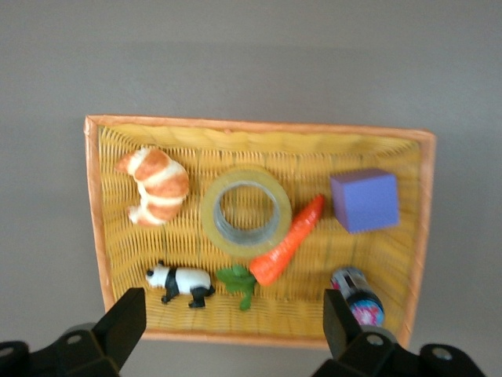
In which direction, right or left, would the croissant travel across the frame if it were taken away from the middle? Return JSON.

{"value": "left"}

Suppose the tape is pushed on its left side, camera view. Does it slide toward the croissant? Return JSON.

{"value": "no"}

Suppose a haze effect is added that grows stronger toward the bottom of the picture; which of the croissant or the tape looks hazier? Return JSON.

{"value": "the tape"}

